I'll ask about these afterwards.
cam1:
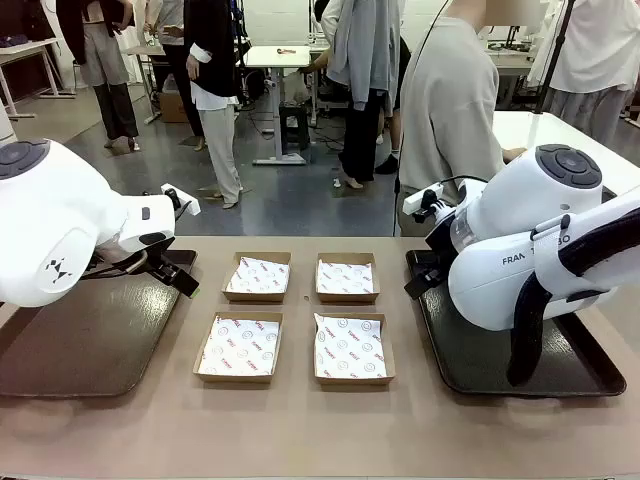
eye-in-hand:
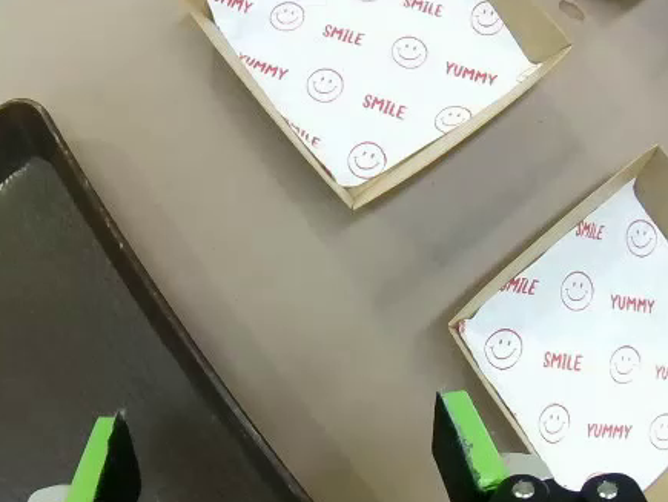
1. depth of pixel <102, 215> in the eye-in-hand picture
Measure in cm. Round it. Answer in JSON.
{"result_cm": 23}
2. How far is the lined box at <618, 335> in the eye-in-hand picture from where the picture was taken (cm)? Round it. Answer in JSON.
{"result_cm": 24}
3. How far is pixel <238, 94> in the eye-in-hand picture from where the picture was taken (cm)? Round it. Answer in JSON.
{"result_cm": 26}
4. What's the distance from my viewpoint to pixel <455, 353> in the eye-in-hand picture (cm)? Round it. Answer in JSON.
{"result_cm": 24}
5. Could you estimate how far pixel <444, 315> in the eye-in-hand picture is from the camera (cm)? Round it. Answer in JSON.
{"result_cm": 24}
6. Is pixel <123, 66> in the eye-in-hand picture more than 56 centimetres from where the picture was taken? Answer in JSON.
{"result": false}
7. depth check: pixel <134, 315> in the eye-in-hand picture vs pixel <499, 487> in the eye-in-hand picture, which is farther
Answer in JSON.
{"result": "pixel <134, 315> in the eye-in-hand picture"}
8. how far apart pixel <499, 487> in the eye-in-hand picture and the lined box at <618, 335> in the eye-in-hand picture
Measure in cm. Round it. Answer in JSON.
{"result_cm": 18}
